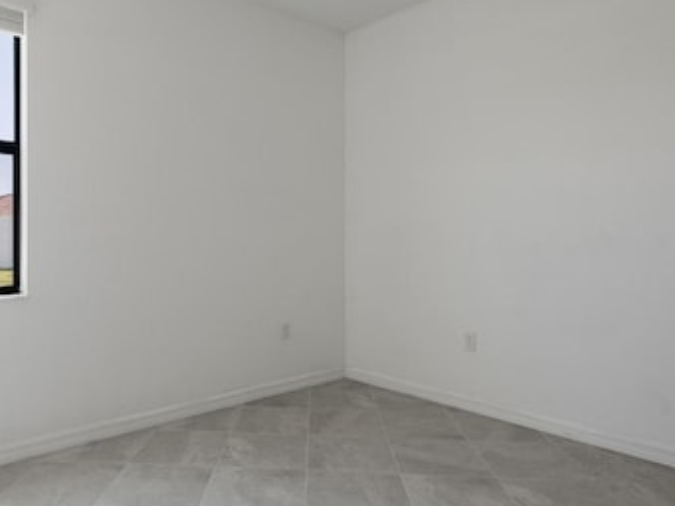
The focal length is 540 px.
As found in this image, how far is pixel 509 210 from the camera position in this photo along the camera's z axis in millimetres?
3589

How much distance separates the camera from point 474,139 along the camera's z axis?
3.74 meters

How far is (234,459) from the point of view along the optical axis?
2.79 m

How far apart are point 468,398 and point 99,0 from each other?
132 inches

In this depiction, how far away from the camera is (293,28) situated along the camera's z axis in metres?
4.01

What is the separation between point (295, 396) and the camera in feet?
12.9

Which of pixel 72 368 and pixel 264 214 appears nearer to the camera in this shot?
pixel 72 368

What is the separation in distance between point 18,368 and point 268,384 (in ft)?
5.70

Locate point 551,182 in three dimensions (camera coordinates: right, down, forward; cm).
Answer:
(124, -42, 342)

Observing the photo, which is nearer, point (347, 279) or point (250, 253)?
point (250, 253)

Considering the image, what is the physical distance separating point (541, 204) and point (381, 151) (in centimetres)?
127

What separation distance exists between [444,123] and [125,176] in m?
2.19

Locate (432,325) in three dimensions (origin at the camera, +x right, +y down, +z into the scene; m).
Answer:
(0.63, 0.50, 3.95)

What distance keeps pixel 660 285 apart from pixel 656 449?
2.75 ft

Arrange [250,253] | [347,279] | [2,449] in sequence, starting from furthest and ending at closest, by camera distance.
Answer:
[347,279] → [250,253] → [2,449]

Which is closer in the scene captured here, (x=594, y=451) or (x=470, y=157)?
(x=594, y=451)

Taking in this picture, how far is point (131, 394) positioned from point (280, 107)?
2.22m

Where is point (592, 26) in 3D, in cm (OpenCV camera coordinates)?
(140, -128, 323)

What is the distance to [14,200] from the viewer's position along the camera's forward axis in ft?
8.65

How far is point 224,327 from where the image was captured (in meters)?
3.60

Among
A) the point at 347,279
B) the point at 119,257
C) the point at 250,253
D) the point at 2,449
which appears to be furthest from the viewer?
the point at 347,279

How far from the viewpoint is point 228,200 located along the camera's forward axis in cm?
360

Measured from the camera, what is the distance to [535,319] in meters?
3.48
